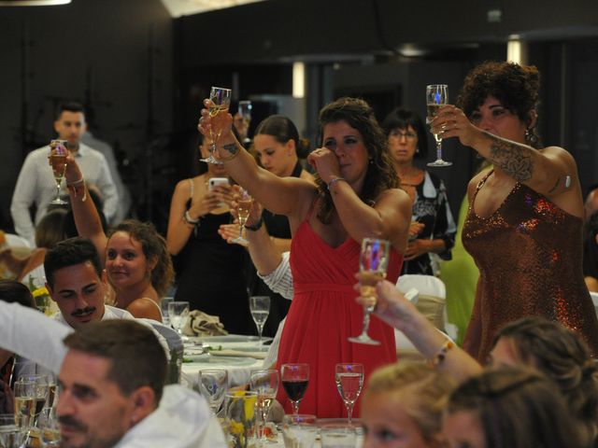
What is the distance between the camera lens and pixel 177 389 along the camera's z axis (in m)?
3.83

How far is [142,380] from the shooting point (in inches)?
149

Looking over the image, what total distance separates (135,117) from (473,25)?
20.6 feet

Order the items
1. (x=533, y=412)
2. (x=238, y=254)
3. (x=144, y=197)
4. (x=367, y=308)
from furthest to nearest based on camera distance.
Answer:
(x=144, y=197)
(x=238, y=254)
(x=367, y=308)
(x=533, y=412)

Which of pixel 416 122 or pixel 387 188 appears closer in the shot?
pixel 387 188

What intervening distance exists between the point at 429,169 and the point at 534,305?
10.6 metres

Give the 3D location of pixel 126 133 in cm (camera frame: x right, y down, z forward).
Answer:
(-179, -95, 2026)

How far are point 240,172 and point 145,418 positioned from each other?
7.87ft

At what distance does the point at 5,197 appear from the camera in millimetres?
18710

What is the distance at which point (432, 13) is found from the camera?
1546 cm

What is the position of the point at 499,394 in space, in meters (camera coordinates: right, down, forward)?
(0.32, 0.27, 3.13)

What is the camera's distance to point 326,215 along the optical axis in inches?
242

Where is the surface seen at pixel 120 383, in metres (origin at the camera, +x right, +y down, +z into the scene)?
(-0.34, 0.31, 3.75)

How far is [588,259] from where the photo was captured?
9881 mm

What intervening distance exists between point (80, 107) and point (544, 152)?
10.1m

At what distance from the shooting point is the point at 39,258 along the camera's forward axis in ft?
32.8

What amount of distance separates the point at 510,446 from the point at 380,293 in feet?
3.68

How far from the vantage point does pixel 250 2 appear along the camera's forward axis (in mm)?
18656

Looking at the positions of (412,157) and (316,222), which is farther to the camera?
(412,157)

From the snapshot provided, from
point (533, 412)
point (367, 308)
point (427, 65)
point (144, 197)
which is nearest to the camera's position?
point (533, 412)

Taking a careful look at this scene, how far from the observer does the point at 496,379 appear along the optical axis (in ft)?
10.5

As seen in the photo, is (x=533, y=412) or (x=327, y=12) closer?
(x=533, y=412)

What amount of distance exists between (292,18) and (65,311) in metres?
11.5
